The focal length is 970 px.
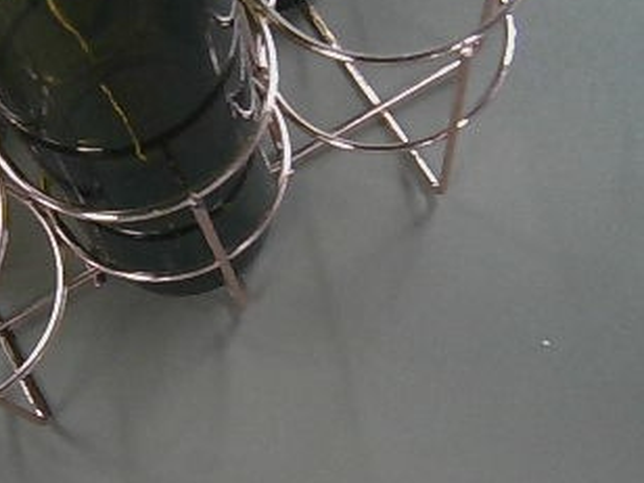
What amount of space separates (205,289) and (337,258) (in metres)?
0.052

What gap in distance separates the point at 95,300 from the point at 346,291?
97 mm

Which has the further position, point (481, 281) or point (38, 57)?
point (481, 281)

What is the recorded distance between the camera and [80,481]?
350mm

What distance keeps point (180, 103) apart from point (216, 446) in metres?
0.150

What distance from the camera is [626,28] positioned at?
1.333 feet

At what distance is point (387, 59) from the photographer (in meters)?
0.394

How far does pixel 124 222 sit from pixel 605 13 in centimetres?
22.6

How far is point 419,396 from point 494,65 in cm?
13.7

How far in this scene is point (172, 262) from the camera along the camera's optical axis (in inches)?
12.73

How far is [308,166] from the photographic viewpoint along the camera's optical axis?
39.0 cm

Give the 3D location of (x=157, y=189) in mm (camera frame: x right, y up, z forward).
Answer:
(-47, 15, 278)

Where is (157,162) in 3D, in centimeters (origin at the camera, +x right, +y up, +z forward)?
(-4.5, 2.2, 26.6)

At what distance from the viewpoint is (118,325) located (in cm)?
37.0

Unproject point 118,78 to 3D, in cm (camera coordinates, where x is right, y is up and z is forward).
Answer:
(-4.9, 3.9, 23.4)

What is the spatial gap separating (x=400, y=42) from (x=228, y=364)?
0.149 m

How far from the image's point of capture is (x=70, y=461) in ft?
1.156

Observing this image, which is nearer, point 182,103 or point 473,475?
point 182,103

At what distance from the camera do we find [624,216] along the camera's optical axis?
0.380m

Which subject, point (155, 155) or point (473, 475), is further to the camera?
point (473, 475)

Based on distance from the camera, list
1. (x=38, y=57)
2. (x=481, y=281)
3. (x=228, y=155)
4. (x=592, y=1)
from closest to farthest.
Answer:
(x=38, y=57), (x=228, y=155), (x=481, y=281), (x=592, y=1)

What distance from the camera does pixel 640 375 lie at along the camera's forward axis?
360 mm

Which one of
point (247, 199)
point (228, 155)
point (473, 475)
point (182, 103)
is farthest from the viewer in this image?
point (473, 475)
